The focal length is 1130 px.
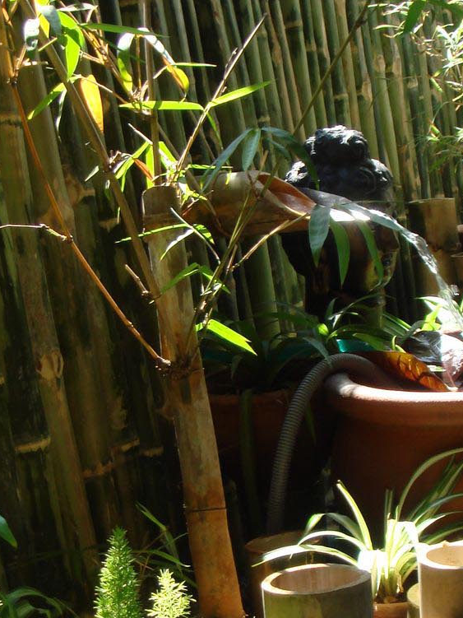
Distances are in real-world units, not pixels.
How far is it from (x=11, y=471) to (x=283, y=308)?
3.14 ft

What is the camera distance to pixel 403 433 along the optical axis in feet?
6.82

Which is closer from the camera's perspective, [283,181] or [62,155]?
[283,181]

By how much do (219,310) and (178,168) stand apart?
108cm

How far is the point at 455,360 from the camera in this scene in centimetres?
236

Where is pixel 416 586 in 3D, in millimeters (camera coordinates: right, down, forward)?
(298, 447, 1780)

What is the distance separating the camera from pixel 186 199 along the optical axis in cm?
162

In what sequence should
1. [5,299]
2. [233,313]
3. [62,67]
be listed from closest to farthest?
[62,67]
[5,299]
[233,313]

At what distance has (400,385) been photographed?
7.85 feet

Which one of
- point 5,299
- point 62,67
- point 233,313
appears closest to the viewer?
point 62,67

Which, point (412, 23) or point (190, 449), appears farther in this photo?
point (412, 23)

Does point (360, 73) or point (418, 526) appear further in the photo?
point (360, 73)

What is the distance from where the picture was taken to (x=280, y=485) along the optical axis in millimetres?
2103

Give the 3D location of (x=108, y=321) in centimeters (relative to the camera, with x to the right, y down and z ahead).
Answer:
(-23, 2, 213)

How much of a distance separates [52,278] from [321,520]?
80cm

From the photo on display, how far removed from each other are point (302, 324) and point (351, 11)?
4.61ft

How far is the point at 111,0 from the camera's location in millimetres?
2250

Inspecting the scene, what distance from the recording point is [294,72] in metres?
3.12

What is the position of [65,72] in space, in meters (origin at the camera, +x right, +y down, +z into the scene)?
(-0.20, -0.29, 1.42)

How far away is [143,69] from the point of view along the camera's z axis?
233cm

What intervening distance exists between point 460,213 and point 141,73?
2.12 m

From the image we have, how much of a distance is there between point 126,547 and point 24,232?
29.5 inches

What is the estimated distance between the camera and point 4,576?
1.81 metres
